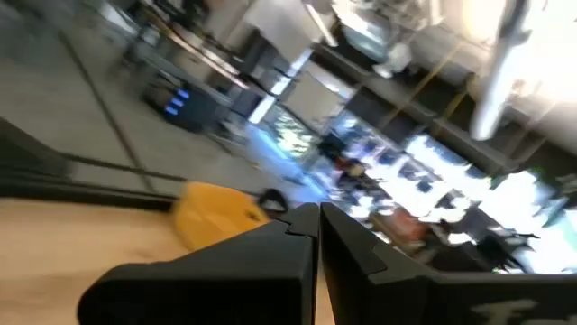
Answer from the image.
Query: Distance of the spot at pixel (56, 64) from the lens, in metres?
Result: 2.60
Query: Work out how far the spot at pixel (334, 155) is from the camera's viewpoint. Use metres.
Result: 4.49
Query: Which is more close to camera, the spot at pixel (485, 214) or the spot at pixel (284, 232)?
Result: spot at pixel (284, 232)
Query: how far away is the spot at pixel (459, 132) from the camera in this shot
Use metres.
Result: 3.90
